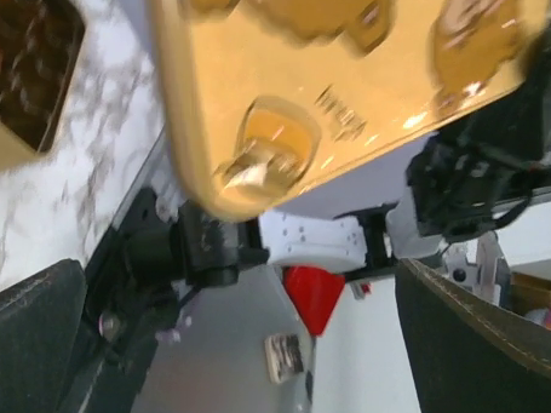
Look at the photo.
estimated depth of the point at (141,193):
0.598 m
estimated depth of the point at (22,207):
0.433 m
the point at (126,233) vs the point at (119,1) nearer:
The point at (126,233)
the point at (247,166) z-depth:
0.153 m
